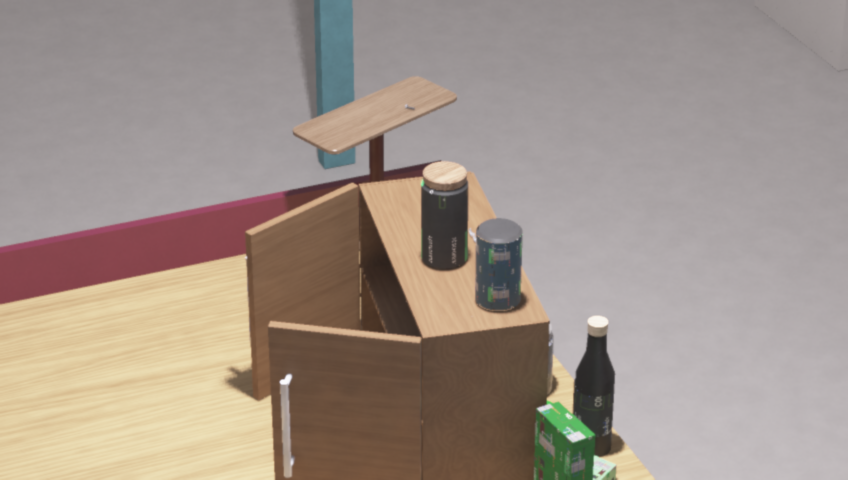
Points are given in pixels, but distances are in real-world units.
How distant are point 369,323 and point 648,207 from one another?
2.003m

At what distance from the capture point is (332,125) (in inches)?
144.00

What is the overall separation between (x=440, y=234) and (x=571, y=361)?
1731 mm

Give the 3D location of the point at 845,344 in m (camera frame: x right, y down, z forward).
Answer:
(0.957, 0.237, 4.880)

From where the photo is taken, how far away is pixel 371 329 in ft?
11.598

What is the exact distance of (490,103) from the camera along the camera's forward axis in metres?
5.893

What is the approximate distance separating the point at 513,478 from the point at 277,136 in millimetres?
2670

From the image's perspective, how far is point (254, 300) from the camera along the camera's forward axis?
332.5 cm

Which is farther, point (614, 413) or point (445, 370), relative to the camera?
point (614, 413)

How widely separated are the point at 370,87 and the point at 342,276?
2571mm

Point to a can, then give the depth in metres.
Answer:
[498,264], 3.033 metres

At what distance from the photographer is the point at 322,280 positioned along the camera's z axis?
341.9 centimetres

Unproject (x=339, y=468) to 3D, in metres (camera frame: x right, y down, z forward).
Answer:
(-0.124, 0.335, 3.154)

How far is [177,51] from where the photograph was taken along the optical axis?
242.85 inches

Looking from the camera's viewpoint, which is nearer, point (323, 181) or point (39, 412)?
point (39, 412)

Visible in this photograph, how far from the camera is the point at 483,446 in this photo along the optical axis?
3.144 meters

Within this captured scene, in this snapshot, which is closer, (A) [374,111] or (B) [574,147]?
(A) [374,111]

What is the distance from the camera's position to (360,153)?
18.533ft
